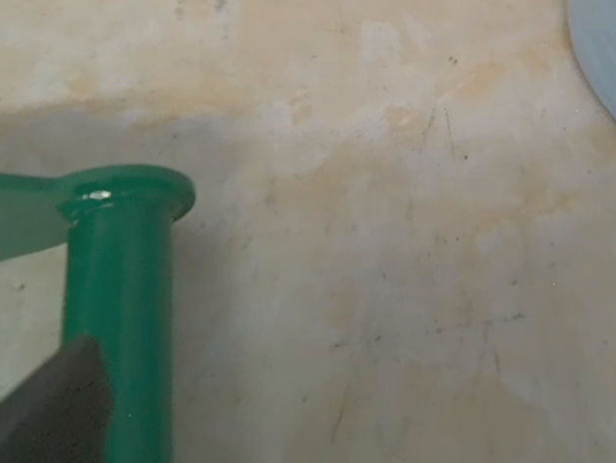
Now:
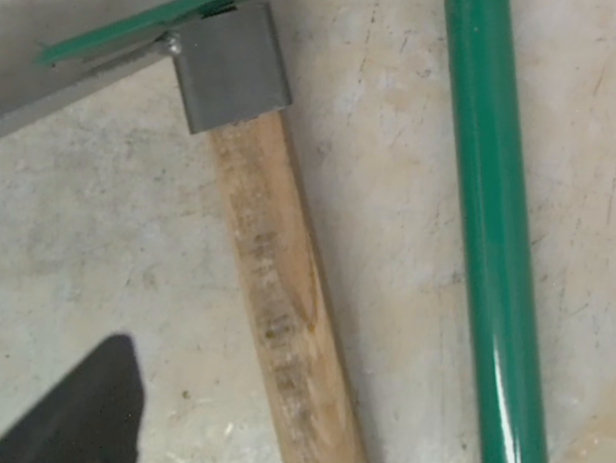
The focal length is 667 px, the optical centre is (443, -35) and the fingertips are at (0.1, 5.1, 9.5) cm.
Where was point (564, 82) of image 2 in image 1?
[282, 428]
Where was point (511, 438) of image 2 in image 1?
out of view
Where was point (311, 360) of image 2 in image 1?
out of view
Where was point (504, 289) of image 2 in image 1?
out of view
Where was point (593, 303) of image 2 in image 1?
out of view
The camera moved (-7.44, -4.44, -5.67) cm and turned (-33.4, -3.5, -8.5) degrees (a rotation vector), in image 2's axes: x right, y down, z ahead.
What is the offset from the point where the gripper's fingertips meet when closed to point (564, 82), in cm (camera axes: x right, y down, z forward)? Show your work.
In image 1: (282, 428)
Lens distortion: small
With the camera's turn undone = (282, 428) rotated by (33.4, 3.5, 8.5) degrees = (321, -40)
Parallax in x = 321 - 564 = -243 px
Pixels from centre = 321 - 443 = -122 px
Depth = (focal length × move right - pixels from centre × move ahead) / parallax = (667 × (-7.44) - (-122) × (-5.67)) / (-243) = (-4962.48 - 691.74) / (-243) = -5654.22 / (-243) = 23.3 cm
Right of the camera ≈ 4.2 cm
Down from the camera ≈ 3.8 cm
From the fingertips = (right, down, depth) - fingertips = (4.2, 3.8, 23.3) - (0.1, 5.1, 9.5) = (4.1, -1.3, 13.8) cm
Between the fingers? no
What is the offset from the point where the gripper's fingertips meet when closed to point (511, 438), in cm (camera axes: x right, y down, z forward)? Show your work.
In image 1: out of view, so can't triangulate
Depth ≈ 20.8 cm
Right of the camera ≈ 2.1 cm
Down from the camera ≈ 13.7 cm
From the fingertips = (right, down, depth) - fingertips = (2.1, 13.7, 20.8) - (0.1, 5.1, 9.5) = (2.0, 8.6, 11.3) cm
Between the fingers? no
